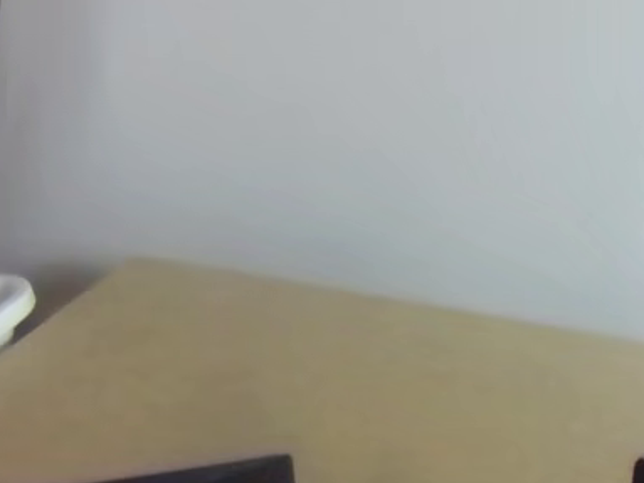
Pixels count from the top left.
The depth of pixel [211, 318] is 457 mm.
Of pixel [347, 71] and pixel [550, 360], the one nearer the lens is pixel [550, 360].
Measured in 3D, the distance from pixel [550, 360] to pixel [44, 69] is 697 mm.
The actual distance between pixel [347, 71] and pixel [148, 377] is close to 395 mm.
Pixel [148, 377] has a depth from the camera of 363 mm.
